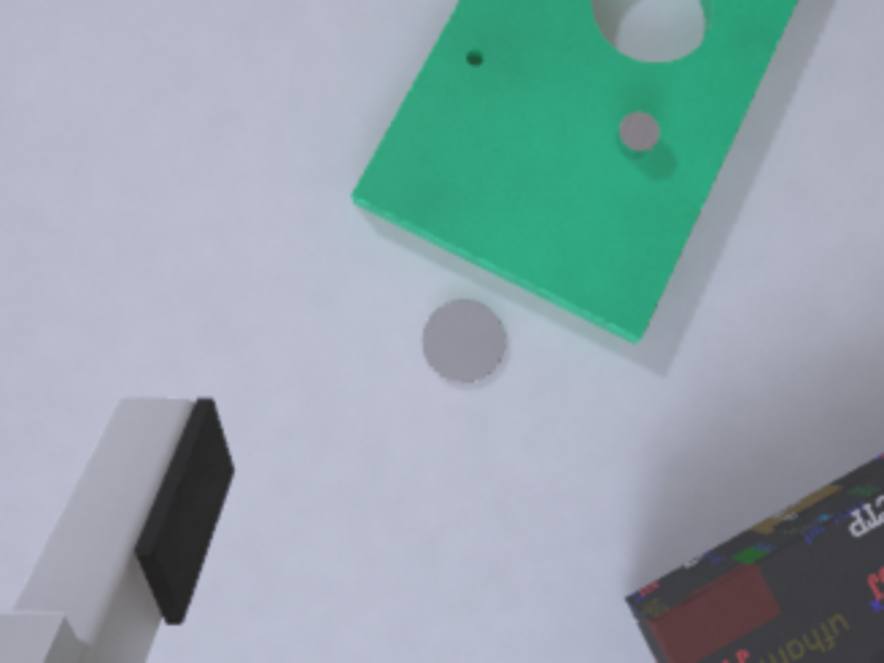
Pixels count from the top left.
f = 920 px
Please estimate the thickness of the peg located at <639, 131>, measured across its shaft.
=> Around 1.0 cm.
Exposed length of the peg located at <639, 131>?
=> Around 0.7 cm.
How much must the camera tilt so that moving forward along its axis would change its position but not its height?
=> Around 83°.
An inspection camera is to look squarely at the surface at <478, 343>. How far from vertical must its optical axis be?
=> Around 0°.
